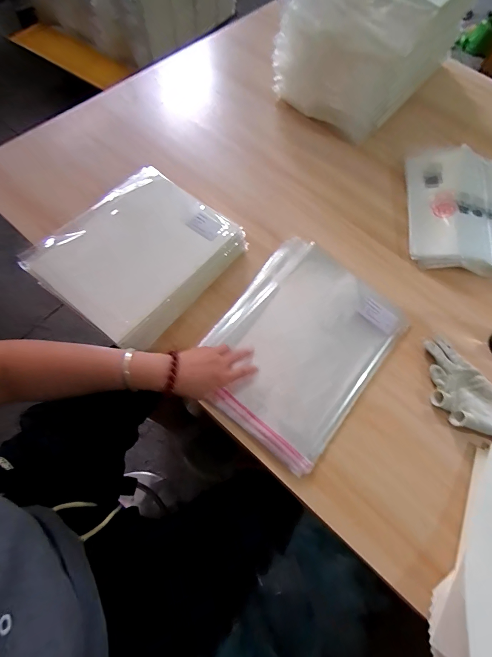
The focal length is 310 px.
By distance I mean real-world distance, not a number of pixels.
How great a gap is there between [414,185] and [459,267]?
22.1 centimetres

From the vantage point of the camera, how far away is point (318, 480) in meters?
0.469

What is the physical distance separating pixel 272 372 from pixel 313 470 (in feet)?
0.526

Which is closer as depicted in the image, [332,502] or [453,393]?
[332,502]

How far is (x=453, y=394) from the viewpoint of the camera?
0.524 meters

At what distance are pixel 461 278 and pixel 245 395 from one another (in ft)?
1.599

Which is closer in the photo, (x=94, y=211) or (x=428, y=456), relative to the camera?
(x=428, y=456)

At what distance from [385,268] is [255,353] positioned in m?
0.345

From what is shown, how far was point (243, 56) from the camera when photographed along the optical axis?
991 mm

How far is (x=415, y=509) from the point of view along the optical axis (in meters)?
0.463

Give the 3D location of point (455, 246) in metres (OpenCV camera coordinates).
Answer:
(0.420, -0.165, 0.630)

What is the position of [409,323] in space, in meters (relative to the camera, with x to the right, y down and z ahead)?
(0.302, -0.010, 0.581)

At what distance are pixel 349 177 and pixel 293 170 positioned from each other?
13.2cm

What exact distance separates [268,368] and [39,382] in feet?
1.052

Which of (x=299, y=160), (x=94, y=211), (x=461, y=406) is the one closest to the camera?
(x=461, y=406)

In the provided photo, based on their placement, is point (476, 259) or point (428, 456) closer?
point (428, 456)

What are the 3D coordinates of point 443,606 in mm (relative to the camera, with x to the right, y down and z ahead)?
(260, 364, 413)

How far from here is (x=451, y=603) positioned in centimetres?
41.1

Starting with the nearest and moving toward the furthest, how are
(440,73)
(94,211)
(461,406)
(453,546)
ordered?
(453,546)
(461,406)
(94,211)
(440,73)

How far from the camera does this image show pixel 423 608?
1.359ft

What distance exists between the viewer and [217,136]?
0.820 m

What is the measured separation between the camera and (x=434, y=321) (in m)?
0.617

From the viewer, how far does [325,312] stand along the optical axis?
564 mm
